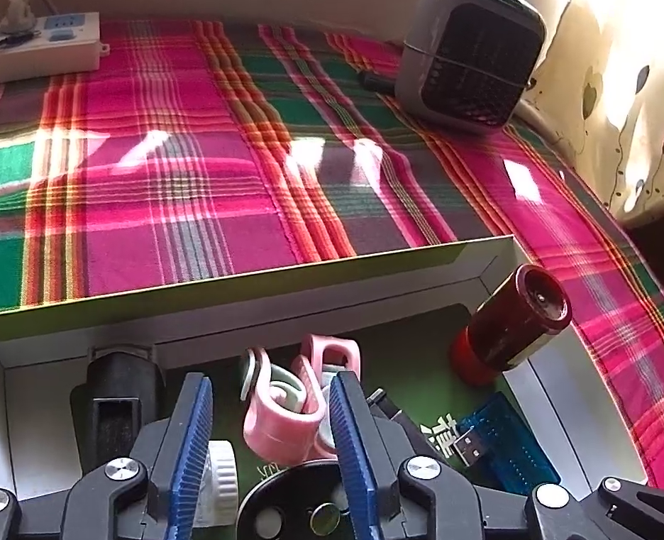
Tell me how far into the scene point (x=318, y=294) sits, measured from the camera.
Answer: 17.4 centimetres.
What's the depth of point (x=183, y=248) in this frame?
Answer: 19.1 centimetres.
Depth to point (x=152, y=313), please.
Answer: 13.8 centimetres.
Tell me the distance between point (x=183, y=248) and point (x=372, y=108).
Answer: 22.3 centimetres.
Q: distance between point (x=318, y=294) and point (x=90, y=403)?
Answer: 9.5 centimetres.
